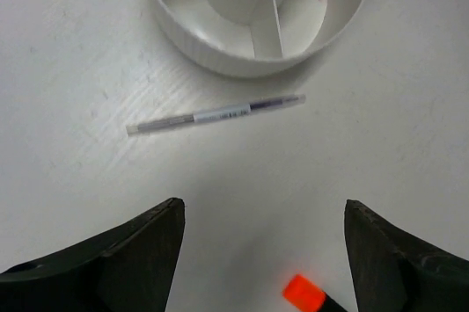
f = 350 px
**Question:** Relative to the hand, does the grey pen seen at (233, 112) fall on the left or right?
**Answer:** left

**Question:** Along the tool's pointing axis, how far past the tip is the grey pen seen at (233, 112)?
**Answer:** 14.4 cm

